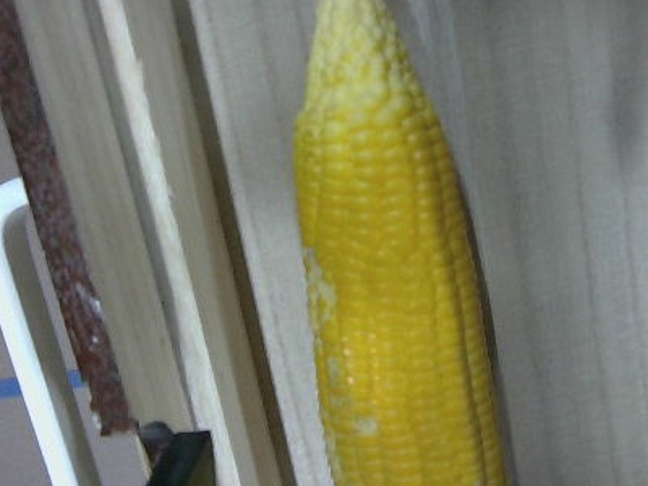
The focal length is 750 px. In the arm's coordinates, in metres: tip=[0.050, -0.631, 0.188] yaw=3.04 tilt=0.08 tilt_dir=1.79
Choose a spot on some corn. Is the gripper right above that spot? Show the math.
Corn: pixel (400, 319)
Where the gripper would land: (427, 382)
Gap right in the picture: about -0.006 m
Gap up in the picture: about 0.018 m
Picture right, in the arm's axes = (cos(yaw), sin(yaw)) = (cos(3.04), sin(3.04)) = (-0.995, 0.101)
Picture up, in the arm's axes = (-sin(yaw), cos(yaw)) = (-0.101, -0.995)
Move = gap right * picture right + gap up * picture up = -0.006 * (-0.995, 0.101) + 0.018 * (-0.101, -0.995) = (0.004, -0.019) m
Goal = tip + move = (0.050, -0.631) + (0.004, -0.019) = (0.054, -0.650) m
Length of the move = sqrt(0.004^2 + (-0.019)^2) = 0.019 m
Lined up (within 0.02 m)? 0.019 < 0.02, so yes
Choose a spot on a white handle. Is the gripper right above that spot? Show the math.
White handle: pixel (21, 336)
Where the gripper would land: (427, 382)
Gap right in the picture: about -0.106 m
Gap up in the picture: about 0.010 m
Picture right, in the arm's axes = (cos(yaw), sin(yaw)) = (cos(3.04), sin(3.04)) = (-0.995, 0.101)
Picture up, in the arm's axes = (-sin(yaw), cos(yaw)) = (-0.101, -0.995)
Move = gap right * picture right + gap up * picture up = -0.106 * (-0.995, 0.101) + 0.010 * (-0.101, -0.995) = (0.104, -0.021) m
Goal = tip + move = (0.050, -0.631) + (0.104, -0.021) = (0.154, -0.652) m
Length of the move = sqrt(0.104^2 + (-0.021)^2) = 0.106 m
Lined up (within 0.02 m)? 0.106 >= 0.02, so no
